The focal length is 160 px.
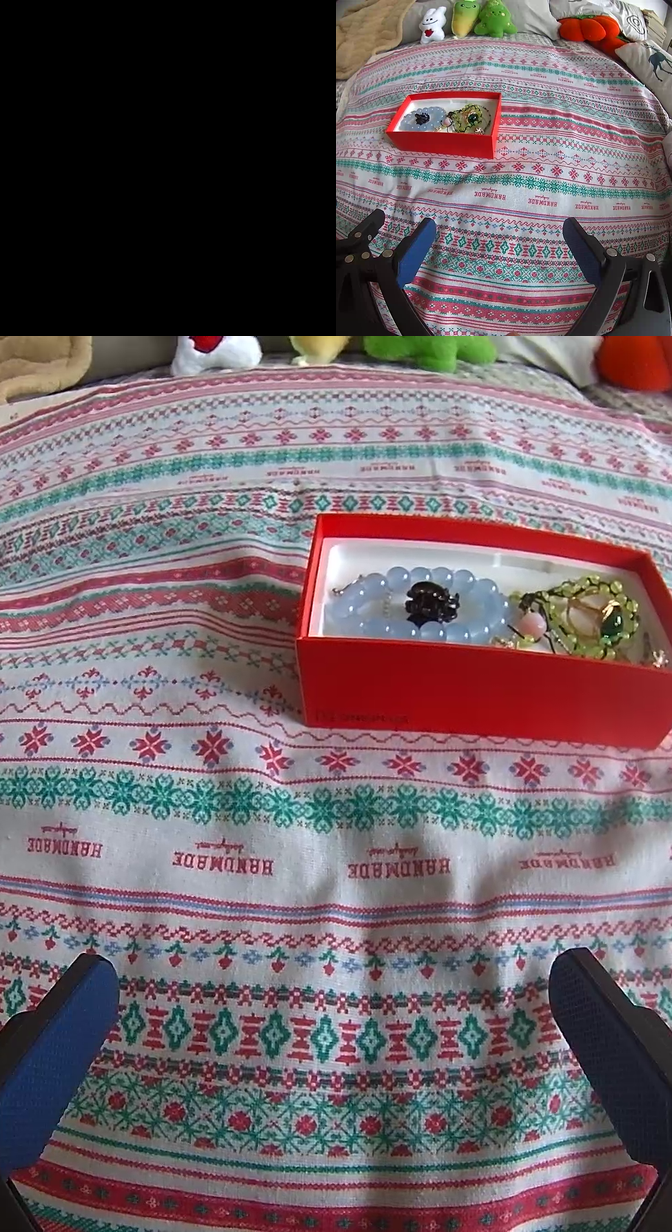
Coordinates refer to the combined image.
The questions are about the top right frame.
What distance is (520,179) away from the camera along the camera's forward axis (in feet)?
0.714

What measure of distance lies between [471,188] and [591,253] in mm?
169

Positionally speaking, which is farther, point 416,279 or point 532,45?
point 532,45

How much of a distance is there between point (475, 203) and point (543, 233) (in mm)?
100

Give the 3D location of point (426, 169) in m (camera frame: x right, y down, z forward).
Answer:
(-0.122, 0.003, 0.228)

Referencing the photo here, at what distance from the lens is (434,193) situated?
0.676 feet

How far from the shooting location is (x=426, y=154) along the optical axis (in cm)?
24.8

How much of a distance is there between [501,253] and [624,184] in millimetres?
236

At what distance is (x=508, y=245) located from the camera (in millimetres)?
179

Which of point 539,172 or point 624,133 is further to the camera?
point 624,133

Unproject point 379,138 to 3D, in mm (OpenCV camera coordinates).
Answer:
(-244, -62, 239)

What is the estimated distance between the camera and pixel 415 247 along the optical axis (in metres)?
0.073

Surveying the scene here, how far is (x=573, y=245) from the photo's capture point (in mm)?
87

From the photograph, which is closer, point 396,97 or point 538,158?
point 538,158

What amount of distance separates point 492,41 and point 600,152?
43.6 centimetres

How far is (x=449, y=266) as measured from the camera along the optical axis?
155 millimetres

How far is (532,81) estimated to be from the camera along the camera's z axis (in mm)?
338
